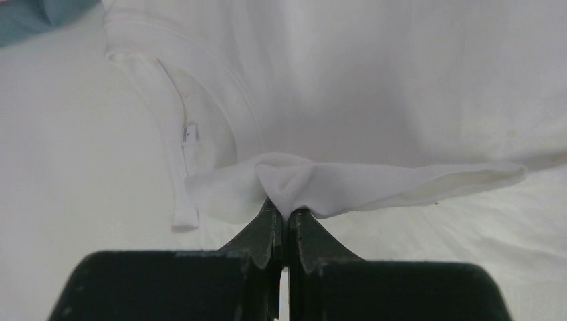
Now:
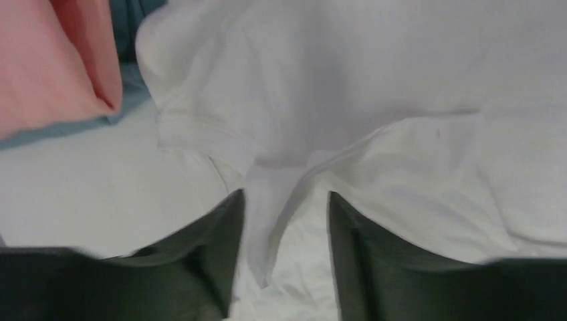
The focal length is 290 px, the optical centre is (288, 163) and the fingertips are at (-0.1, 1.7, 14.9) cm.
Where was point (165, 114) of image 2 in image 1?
[113, 12]
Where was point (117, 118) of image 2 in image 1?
[60, 18]
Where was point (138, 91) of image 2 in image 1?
out of view
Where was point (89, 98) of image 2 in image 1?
out of view
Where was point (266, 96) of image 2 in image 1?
out of view
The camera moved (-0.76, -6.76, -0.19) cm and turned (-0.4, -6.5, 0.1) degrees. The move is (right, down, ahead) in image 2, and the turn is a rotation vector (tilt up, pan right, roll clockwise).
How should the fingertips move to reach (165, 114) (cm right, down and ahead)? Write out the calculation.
In image 1: (113, 12)
Lens distortion: small
Corrected for the turn = (113, 12) rotated by (0.4, 6.5, -0.1) degrees = (154, 19)
Parallax in y = 19 − 114 = -95 px
Pixels from centre = 19 − 163 = -144 px
Depth = (focal length × move down − pixels from centre × move ahead) / parallax = (290 × (-6.76) − (-144) × (-0.19)) / (-95) = (-1960.4 − 27.36) / (-95) = -1987.76 / (-95) = 20.9 cm
Right of the camera ≈ -9.0 cm
Down from the camera ≈ -3.6 cm
From the fingertips = (right, down, depth) − fingertips = (-9.0, -3.6, 20.9) − (-0.1, 1.7, 14.9) = (-8.9, -5.3, 6.0) cm
Between the fingers? no
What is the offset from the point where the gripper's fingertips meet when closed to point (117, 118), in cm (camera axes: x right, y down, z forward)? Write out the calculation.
In image 1: (60, 18)
Lens distortion: small
Corrected for the turn = (60, 18) rotated by (0.4, 6.5, -0.1) degrees = (108, 27)
Parallax in y = 27 − 118 = -91 px
Pixels from centre = 27 − 163 = -136 px
Depth = (focal length × move down − pixels from centre × move ahead) / parallax = (290 × (-6.76) − (-136) × (-0.19)) / (-91) = (-1960.4 − 25.84) / (-91) = -1986.24 / (-91) = 21.8 cm
Right of the camera ≈ -13.0 cm
Down from the camera ≈ -3.4 cm
From the fingertips = (right, down, depth) − fingertips = (-13.0, -3.4, 21.8) − (-0.1, 1.7, 14.9) = (-12.9, -5.1, 6.9) cm
Between the fingers? no
